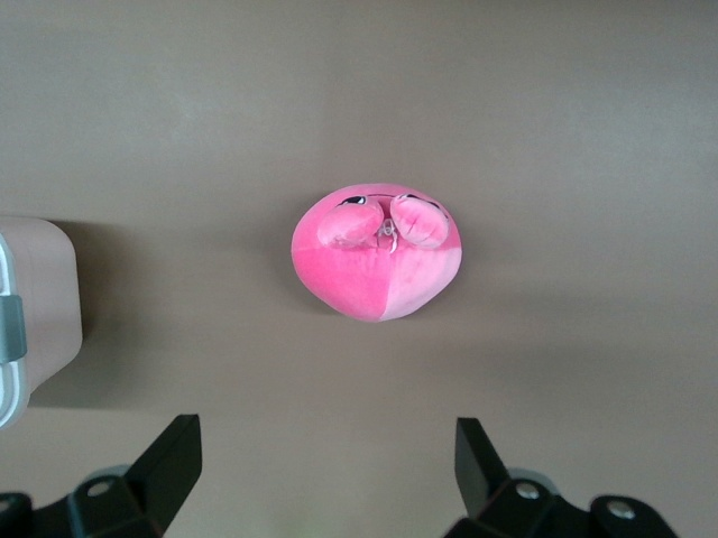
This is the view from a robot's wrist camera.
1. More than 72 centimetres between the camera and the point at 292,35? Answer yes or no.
No
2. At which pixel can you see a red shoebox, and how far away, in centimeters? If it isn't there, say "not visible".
not visible
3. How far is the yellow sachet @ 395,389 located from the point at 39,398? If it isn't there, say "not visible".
not visible
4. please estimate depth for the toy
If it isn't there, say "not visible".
Around 39.2 centimetres
